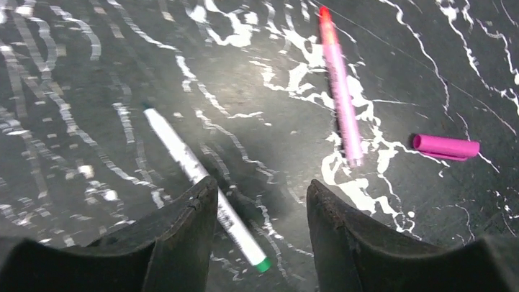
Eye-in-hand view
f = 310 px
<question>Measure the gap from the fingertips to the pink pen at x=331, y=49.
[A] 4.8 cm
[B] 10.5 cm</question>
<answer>B</answer>
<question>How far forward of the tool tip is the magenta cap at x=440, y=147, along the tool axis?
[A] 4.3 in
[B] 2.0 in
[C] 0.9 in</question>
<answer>B</answer>
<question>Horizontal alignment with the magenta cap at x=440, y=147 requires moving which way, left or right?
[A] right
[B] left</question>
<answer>A</answer>
